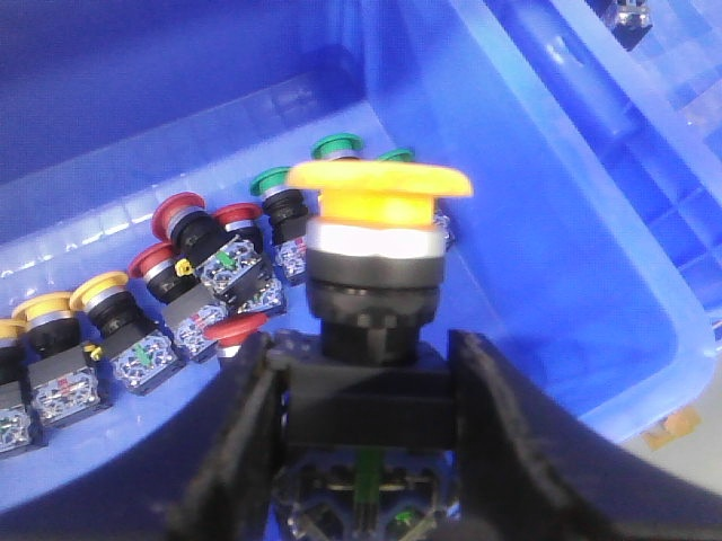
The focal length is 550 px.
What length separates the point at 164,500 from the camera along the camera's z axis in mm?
57

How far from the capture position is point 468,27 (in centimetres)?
27.5

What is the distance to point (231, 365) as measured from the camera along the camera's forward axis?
97mm

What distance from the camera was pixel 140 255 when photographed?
357 millimetres

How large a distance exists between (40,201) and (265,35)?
7.85 inches

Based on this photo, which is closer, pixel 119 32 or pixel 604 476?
pixel 604 476

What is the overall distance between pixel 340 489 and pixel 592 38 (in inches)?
10.15

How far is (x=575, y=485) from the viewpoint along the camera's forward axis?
0.200 ft

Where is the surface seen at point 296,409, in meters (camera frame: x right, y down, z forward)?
(-0.011, 0.029, 0.097)

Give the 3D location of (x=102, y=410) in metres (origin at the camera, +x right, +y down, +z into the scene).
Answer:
(-0.165, 0.105, 0.353)

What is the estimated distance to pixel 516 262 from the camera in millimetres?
333

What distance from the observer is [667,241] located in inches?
11.42

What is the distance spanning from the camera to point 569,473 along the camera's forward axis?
0.209 feet

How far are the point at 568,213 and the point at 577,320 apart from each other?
6.8cm

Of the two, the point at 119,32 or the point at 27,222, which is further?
the point at 27,222

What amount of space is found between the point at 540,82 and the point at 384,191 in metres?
0.20

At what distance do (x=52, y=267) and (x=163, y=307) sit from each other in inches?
3.32

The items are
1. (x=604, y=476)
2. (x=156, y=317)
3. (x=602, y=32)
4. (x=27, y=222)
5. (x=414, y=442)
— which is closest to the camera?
(x=604, y=476)

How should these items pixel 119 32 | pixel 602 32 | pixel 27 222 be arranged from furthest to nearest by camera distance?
pixel 27 222 → pixel 119 32 → pixel 602 32

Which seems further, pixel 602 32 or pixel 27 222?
pixel 27 222

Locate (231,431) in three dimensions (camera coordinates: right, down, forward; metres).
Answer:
(-0.018, 0.025, 0.076)

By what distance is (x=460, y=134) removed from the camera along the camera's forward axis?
0.33 metres

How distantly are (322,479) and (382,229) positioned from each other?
4.7 centimetres
